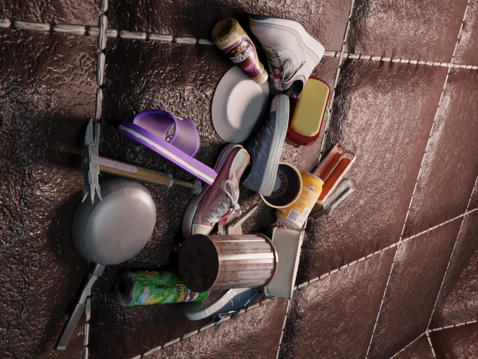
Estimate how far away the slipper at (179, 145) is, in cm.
93.1
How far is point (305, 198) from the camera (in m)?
1.276
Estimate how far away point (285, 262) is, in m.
1.282
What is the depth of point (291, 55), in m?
1.008
